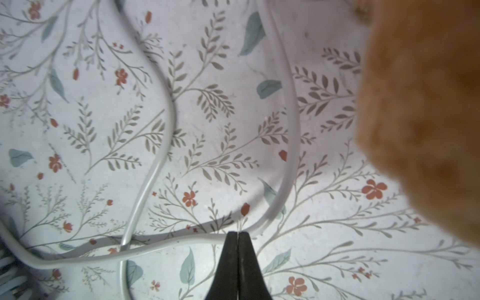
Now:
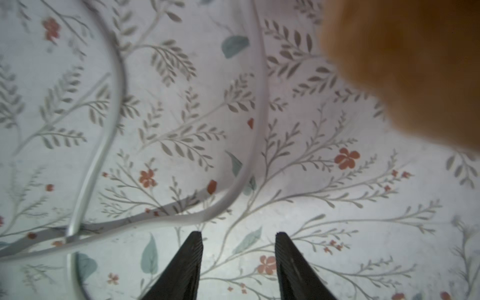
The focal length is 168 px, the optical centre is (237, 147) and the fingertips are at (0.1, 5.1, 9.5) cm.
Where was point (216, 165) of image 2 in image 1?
[249, 190]
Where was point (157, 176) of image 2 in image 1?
[197, 197]
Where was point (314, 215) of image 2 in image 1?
[342, 241]
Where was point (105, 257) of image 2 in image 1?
[150, 266]
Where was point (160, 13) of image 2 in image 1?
[206, 63]
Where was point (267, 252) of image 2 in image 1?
[295, 273]
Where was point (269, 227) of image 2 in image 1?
[298, 249]
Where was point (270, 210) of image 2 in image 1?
[299, 233]
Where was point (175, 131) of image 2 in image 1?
[215, 159]
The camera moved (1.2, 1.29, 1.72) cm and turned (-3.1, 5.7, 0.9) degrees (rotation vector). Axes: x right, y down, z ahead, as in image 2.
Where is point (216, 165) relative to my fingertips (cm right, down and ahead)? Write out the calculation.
In image 1: (249, 190)
Lens distortion: small
With the camera's turn undone = (249, 190) rotated by (3.1, -5.7, -0.9) degrees = (233, 180)
Parallax in x = 233 - 216 = 17 px
Pixels from centre = 233 - 237 = -4 px
Depth = (focal length × move right - pixels from centre × move ahead) / parallax = (168 × 1.2 - (-4) × 1.72) / 17 = (201.6 - (-6.88)) / 17 = 208.48 / 17 = 12.3 cm
Right of the camera = (x - centre x) × depth / focal length = (216 - 237) × 12.3 / 168 = -1.5 cm
Down from the camera = (y - centre y) × depth / focal length = (165 - 147) × 12.3 / 168 = 1.3 cm
Offset = (right, down, depth) - fingertips = (-1.5, 1.3, 12.3) - (0.1, 5.1, 9.5) = (-1.6, -3.8, 2.8) cm
Is that point where the fingertips would close? no
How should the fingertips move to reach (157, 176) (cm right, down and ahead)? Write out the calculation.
In image 1: (197, 197)
Lens distortion: small
With the camera's turn undone = (197, 197) rotated by (3.1, -5.7, -0.9) degrees = (180, 189)
Parallax in x = 180 - 157 = 23 px
Pixels from centre = 180 - 237 = -57 px
Depth = (focal length × move right - pixels from centre × move ahead) / parallax = (168 × 1.2 - (-57) × 1.72) / 23 = (201.6 - (-98.04)) / 23 = 299.64 / 23 = 13.0 cm
Right of the camera ≈ -6.3 cm
Down from the camera ≈ 2.1 cm
Offset = (right, down, depth) - fingertips = (-6.3, 2.1, 13.0) - (0.1, 5.1, 9.5) = (-6.4, -3.0, 3.5) cm
Is that point where the fingertips would close? no
